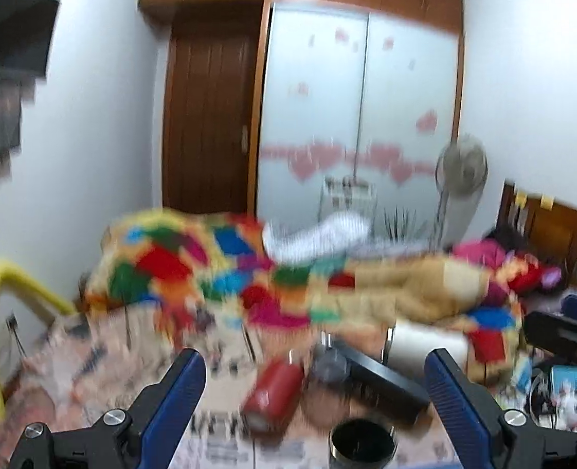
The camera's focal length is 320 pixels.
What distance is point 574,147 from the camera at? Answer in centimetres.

Depth: 96.6 cm.

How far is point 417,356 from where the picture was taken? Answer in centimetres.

About 42.3 cm from the camera.

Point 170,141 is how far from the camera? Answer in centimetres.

It's 266.9 cm away.

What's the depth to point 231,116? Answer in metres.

The camera is 2.623 m from point 231,116.

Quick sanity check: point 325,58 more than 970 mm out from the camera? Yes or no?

yes

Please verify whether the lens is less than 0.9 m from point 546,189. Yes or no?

no

